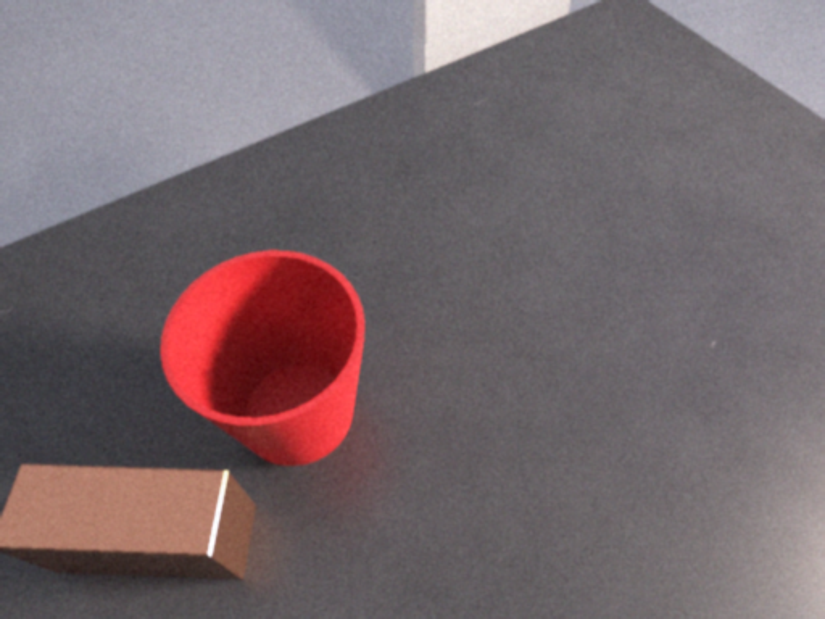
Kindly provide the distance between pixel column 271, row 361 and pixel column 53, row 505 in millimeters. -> 126 millimetres.
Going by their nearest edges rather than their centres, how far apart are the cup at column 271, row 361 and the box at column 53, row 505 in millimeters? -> 15 millimetres.
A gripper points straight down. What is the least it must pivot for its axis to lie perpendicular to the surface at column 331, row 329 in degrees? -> 81 degrees.
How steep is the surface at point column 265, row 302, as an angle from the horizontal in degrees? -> 81 degrees.
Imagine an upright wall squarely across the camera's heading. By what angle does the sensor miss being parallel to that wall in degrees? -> 57 degrees.
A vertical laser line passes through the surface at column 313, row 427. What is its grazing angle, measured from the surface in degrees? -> 8 degrees.
